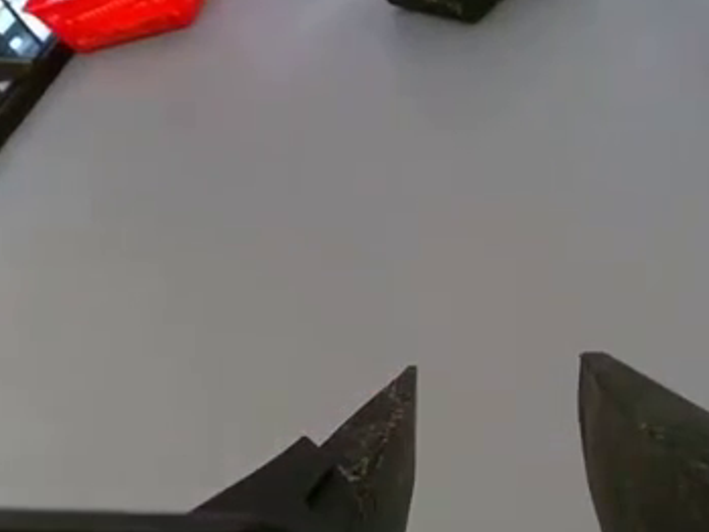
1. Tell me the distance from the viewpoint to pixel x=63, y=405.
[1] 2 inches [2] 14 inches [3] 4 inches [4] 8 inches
2
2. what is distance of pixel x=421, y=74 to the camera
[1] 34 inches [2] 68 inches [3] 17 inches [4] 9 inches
3
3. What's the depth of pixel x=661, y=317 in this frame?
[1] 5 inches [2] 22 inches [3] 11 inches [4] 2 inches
3
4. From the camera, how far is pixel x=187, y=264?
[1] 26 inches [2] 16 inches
2
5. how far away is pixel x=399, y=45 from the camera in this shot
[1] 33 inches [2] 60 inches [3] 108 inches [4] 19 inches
4
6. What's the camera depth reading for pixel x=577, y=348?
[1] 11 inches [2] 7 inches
1
